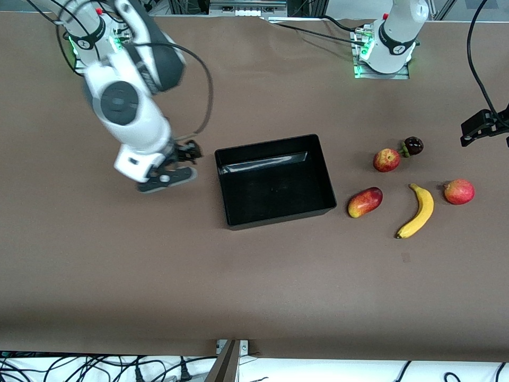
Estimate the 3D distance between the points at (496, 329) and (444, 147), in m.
0.572
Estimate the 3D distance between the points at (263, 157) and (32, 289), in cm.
80.5
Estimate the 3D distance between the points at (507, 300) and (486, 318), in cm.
8.8
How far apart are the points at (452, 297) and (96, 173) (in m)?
1.158
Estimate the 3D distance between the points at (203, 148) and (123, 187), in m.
0.290
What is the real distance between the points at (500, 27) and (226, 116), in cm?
111.6
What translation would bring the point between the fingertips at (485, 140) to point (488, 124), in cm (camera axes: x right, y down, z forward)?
-5.7, -1.6, -8.6
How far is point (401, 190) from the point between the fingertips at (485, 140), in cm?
43.8
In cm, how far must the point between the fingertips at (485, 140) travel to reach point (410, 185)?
44.1
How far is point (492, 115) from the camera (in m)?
0.595
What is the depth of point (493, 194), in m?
1.110
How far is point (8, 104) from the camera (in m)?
1.217
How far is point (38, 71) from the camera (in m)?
1.260
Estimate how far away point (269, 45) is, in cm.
127.2
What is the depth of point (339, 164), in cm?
114.4
